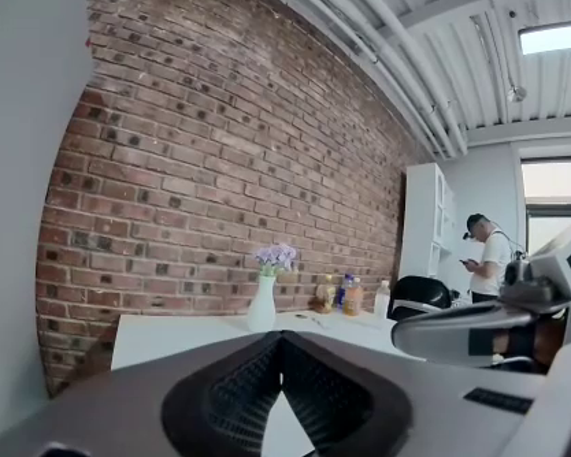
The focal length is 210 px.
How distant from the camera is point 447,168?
7.379ft

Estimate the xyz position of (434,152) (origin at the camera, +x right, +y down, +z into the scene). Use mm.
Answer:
(1931, -989, 2270)

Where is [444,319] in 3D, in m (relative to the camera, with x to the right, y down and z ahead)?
(0.113, 0.064, 0.120)

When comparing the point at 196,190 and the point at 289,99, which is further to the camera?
the point at 289,99

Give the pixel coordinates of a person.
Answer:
(485,263)

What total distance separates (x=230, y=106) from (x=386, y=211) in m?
1.290

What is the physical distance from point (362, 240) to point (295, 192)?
611mm

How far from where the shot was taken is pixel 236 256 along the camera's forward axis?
0.791 m

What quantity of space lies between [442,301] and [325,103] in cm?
147.6

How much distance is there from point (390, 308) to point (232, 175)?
4.897 ft

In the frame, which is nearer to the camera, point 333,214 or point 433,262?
point 333,214

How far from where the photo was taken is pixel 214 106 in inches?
28.26

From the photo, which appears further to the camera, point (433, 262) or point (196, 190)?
point (433, 262)

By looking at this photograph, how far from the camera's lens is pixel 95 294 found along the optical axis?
494mm

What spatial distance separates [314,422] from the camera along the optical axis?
69mm

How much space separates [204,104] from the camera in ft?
2.278

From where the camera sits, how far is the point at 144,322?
1.772 ft

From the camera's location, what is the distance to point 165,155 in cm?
62.4
